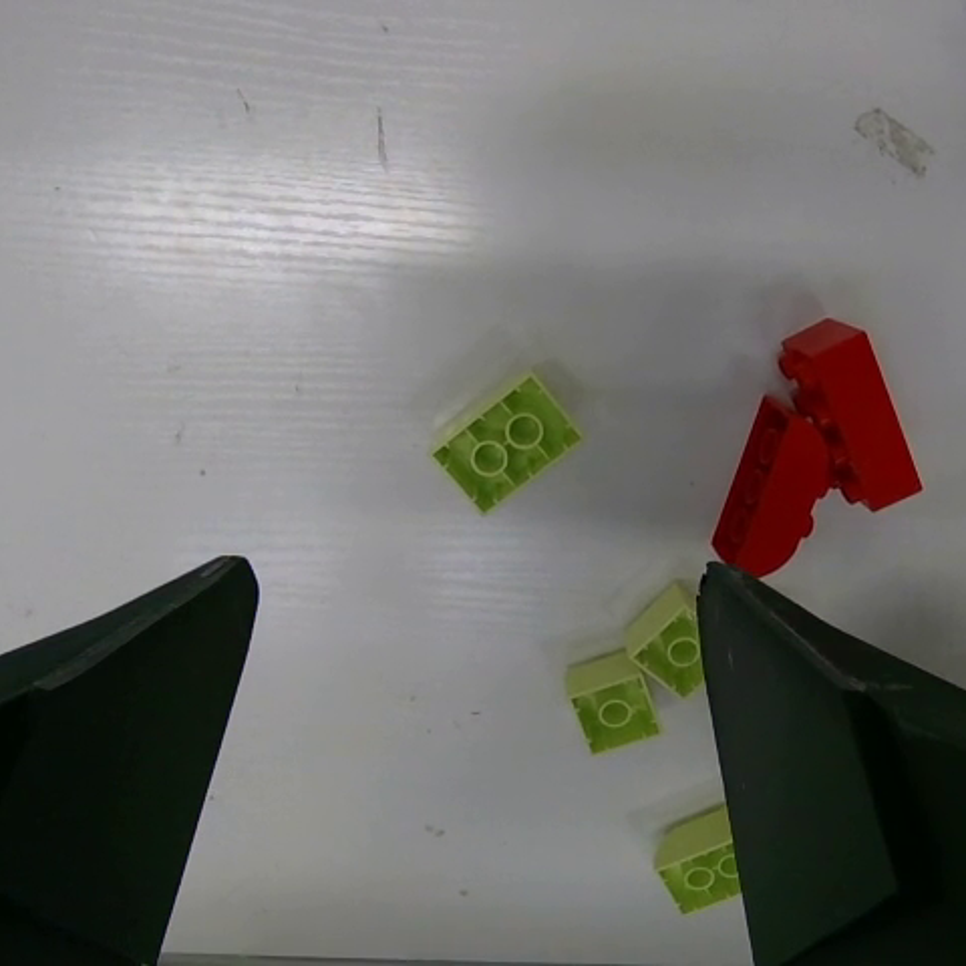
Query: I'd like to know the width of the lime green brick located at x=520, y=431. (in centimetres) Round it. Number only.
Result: 3
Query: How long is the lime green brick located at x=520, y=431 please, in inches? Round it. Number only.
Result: 2
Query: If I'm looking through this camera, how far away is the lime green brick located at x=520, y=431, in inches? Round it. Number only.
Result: 11
